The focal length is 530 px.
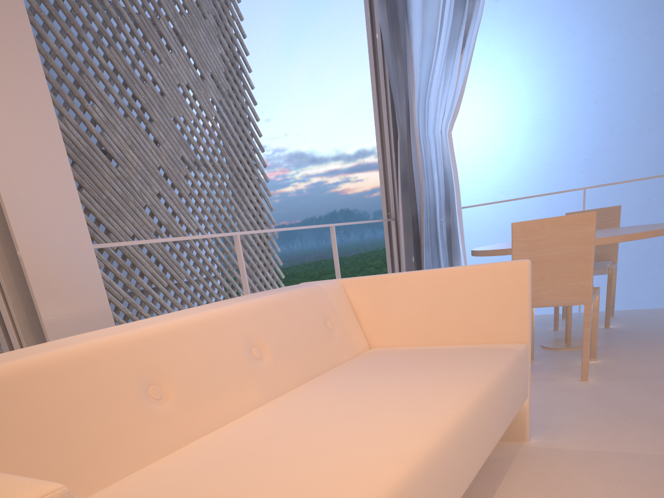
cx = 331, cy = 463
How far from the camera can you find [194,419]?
2.39ft

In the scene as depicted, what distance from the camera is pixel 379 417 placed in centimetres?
67

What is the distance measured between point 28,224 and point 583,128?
319 inches

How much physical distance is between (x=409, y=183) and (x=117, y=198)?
5.91 ft

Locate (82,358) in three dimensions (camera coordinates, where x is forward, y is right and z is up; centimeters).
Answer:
(62, -29, 12)

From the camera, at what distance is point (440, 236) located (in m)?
2.36

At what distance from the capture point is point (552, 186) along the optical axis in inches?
289

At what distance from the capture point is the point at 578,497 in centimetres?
85

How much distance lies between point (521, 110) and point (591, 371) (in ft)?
24.5

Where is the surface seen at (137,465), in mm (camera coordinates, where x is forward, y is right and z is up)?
(645, -235, -2)

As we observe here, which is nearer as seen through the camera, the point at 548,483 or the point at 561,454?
the point at 548,483

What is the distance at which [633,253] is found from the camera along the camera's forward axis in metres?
7.18

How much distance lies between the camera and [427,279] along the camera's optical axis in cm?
104

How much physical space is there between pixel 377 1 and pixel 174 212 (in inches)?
78.4

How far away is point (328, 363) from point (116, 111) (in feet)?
9.81

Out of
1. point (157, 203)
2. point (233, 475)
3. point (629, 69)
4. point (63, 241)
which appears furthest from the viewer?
point (629, 69)

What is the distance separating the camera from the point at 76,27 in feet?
9.17

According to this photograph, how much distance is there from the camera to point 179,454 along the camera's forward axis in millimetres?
651

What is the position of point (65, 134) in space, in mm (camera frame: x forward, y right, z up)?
(2766, -1380, 1706)

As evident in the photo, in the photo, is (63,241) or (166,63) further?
(166,63)

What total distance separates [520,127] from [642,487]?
815 centimetres

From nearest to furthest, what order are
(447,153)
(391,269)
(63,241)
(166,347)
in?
(166,347) → (63,241) → (447,153) → (391,269)
